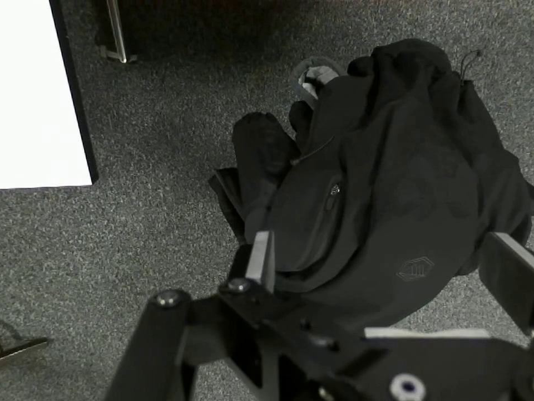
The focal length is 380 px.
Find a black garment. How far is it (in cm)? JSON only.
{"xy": [404, 182], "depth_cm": 47.3}
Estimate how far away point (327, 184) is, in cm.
51.1
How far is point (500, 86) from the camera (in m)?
1.294
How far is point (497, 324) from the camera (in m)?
1.797
